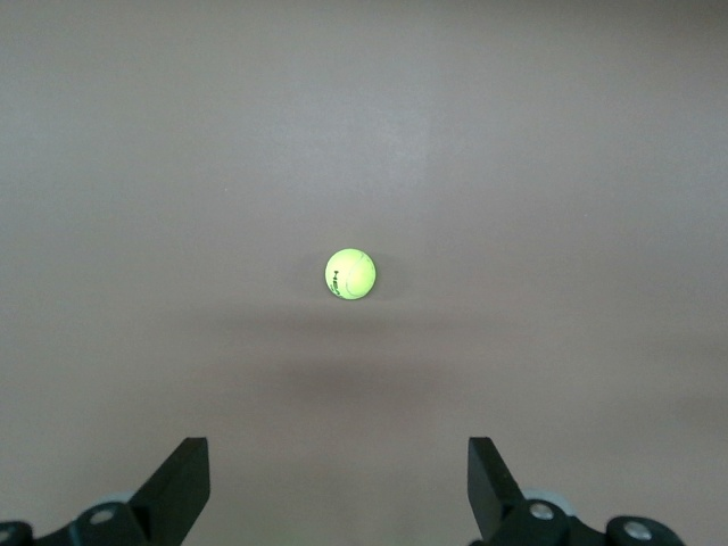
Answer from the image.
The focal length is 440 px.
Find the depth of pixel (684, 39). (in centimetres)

56.9

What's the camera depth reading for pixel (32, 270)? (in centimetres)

61.0

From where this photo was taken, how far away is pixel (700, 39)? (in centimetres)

56.9

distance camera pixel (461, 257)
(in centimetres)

60.9

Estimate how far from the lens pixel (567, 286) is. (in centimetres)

61.5

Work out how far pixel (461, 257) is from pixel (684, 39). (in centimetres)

40.1

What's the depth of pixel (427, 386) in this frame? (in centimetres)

63.6

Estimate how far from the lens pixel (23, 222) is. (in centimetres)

60.0

